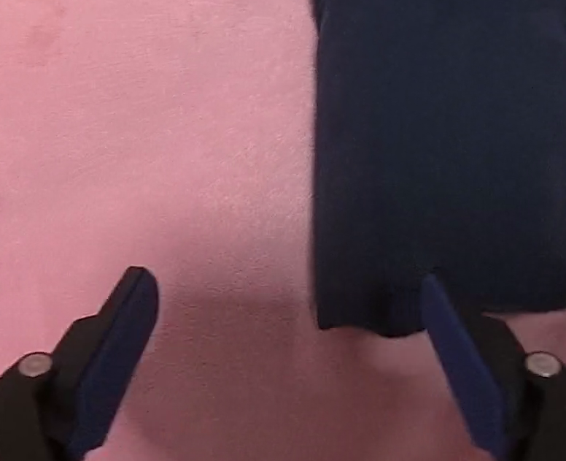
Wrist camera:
Query: So how far away from us is the surface at (358, 103) in this picture? Reply in plain English.
Result: Close to 17.1 centimetres.
Query: How far does the surface at (82, 202) lie from the point of view of this shot? Reply in plain English.
Result: Roughly 19.9 centimetres from the viewpoint.
Query: For this image, is the camera closer to the surface at (374, 217) or not, when compared with the surface at (278, 89)? Reply YES or NO.
Result: YES
Query: For the log: distance between the surface at (121, 448) and the surface at (358, 103)? Reply in plain English.
Result: 19.7 centimetres or so.
Query: Is the surface at (11, 265) nearer than 45 centimetres to the camera or not? Reply YES or NO.
Result: YES
Query: Find the depth of the surface at (177, 319). Reply in plain English.
Result: Somewhere near 19.8 centimetres.
Query: The surface at (82, 202) to the surface at (374, 217), how far? Reply in plain English.
Result: 13.4 centimetres or so.
Query: please estimate depth for the surface at (121, 448)
Reply in plain English.
Result: 19.8 centimetres, roughly.
